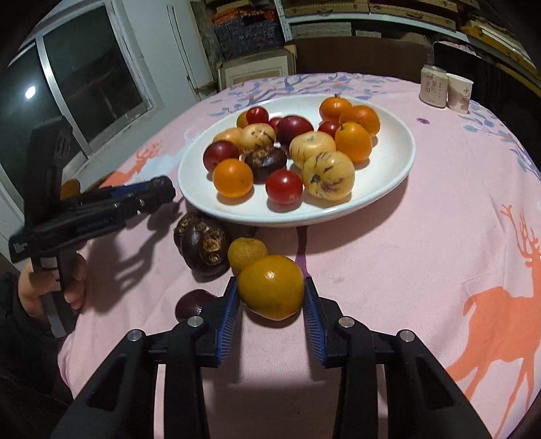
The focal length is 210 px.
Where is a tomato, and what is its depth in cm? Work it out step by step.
Position in the image: (284, 185)
Opposite edges: (276, 203), (291, 171)
Span in pixels = √((291 - 276)² + (203 - 171)²) = 35 px
True span ≈ 2.7 cm
Distance from the camera = focal length · true span / span in pixels = 210 · 2.7 / 35 = 16.2 cm
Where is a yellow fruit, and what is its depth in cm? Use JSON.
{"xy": [271, 284], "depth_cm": 10.4}
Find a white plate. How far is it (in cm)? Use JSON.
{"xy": [393, 154], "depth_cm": 17.2}
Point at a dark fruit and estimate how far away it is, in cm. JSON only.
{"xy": [265, 160], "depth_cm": 18.7}
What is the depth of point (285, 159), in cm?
19.4
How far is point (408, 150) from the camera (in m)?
0.149
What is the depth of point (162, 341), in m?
0.070
